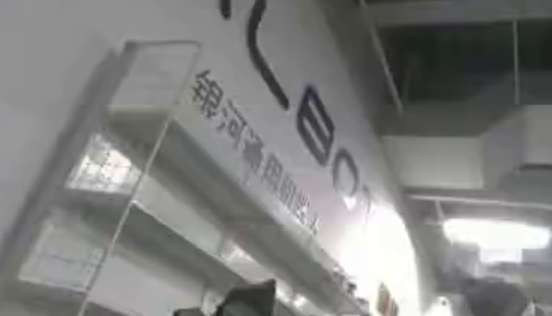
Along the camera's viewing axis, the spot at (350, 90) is 410 centimeters out.
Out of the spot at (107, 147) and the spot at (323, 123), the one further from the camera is the spot at (323, 123).
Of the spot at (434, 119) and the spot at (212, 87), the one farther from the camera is the spot at (434, 119).
